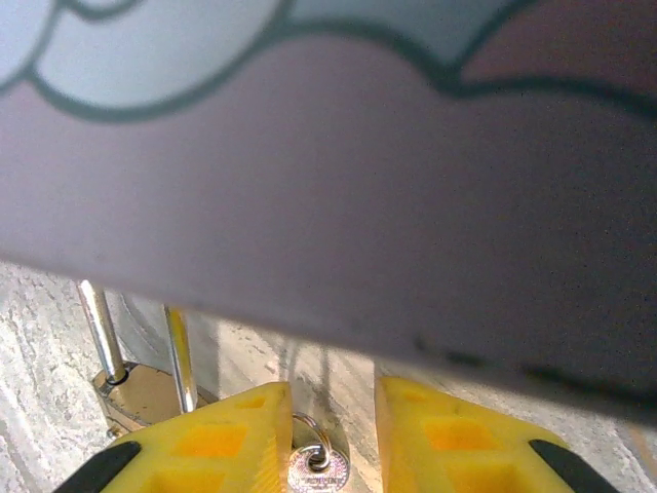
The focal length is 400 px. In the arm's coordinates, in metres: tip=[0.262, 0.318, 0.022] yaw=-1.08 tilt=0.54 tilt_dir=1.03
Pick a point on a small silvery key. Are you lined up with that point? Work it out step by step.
Small silvery key: pixel (318, 469)
Spot straight below the gripper: (340, 391)
Offset right in the image ≈ -0.006 m
Offset up in the image ≈ -0.020 m
Image right, in the arm's axes = (cos(yaw), sin(yaw)) = (cos(-1.08), sin(-1.08)) = (0.471, -0.882)
Image up, in the arm's axes = (-sin(yaw), cos(yaw)) = (0.882, 0.471)
Move = offset right × image right + offset up × image up = -0.006 × (0.471, -0.882) + (-0.020) × (0.882, 0.471) = (-0.020, -0.004) m
Target = tip + move = (0.262, 0.318) + (-0.020, -0.004) = (0.242, 0.314) m
Distance to move = √((-0.020)² + (-0.004)²) = 0.02040 m
Lined up (within 0.02 m)? 0.02040 ≥ 0.02, so no
